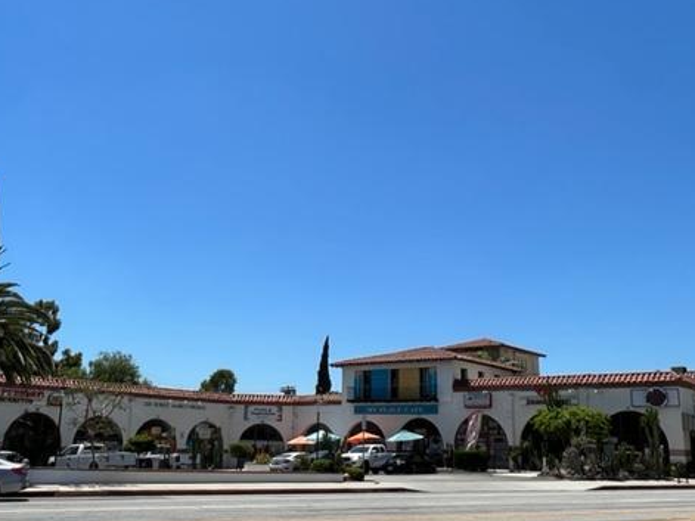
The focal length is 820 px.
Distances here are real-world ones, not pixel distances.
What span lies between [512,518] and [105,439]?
122 feet

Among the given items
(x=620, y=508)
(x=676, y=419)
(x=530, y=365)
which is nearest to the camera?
(x=620, y=508)

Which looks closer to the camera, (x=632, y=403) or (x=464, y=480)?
(x=464, y=480)

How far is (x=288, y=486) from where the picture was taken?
29596 millimetres

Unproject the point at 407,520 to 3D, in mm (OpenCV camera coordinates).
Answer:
(1196, 5153, 16291)

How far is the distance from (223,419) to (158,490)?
1179 inches

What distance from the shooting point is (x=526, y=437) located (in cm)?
4976

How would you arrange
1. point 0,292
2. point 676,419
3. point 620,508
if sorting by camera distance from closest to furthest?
point 620,508 → point 0,292 → point 676,419

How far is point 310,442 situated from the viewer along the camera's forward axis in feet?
168

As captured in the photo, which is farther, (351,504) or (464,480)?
(464,480)

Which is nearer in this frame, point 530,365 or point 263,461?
point 263,461

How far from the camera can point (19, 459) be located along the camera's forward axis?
28.2 m

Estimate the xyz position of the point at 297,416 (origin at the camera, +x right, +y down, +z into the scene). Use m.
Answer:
(-3.59, 11.19, 58.50)

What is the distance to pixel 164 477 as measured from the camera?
98.9 feet

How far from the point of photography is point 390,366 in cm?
5590

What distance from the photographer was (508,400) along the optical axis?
5066 cm

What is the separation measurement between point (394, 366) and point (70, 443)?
21550mm

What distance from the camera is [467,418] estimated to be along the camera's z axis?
171ft

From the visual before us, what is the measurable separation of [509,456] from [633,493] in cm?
1871

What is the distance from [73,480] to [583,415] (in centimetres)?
2583

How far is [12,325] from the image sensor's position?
3224 cm

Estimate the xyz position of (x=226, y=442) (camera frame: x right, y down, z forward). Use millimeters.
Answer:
(-8137, 12212, 54814)

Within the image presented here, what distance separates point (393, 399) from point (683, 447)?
18273mm
